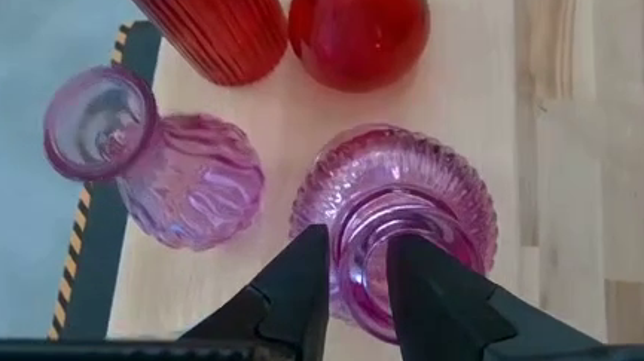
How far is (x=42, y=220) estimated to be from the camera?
137.9cm

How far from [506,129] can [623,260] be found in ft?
0.608

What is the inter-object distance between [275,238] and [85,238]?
4.110ft

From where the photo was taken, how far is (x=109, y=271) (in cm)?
127.7

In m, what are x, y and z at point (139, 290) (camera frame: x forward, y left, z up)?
(0.243, 0.092, -0.055)

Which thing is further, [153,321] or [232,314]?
[153,321]

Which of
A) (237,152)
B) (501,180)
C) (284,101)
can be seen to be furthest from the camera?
(284,101)

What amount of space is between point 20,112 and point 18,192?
0.877 ft

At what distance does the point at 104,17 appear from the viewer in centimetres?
153.9

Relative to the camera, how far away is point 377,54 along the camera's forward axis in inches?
8.34

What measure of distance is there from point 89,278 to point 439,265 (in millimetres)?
1380

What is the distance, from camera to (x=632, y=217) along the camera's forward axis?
13.71 inches

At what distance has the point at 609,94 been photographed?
37.2 centimetres

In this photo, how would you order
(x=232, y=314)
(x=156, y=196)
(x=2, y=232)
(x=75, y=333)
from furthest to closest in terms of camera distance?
(x=2, y=232) > (x=75, y=333) > (x=156, y=196) > (x=232, y=314)

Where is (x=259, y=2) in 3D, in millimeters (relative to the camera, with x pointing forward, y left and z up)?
(216, 28, 81)

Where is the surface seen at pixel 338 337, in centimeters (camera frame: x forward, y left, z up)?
(22.3, -0.7, -7.2)

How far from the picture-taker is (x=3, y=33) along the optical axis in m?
1.599

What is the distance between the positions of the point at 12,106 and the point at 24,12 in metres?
0.354

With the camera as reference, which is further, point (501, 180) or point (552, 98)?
point (552, 98)

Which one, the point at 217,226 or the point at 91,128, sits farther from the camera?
the point at 217,226

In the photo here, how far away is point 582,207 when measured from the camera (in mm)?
356

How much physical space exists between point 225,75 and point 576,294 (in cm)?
28.3

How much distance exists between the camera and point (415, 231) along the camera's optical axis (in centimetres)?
10.9
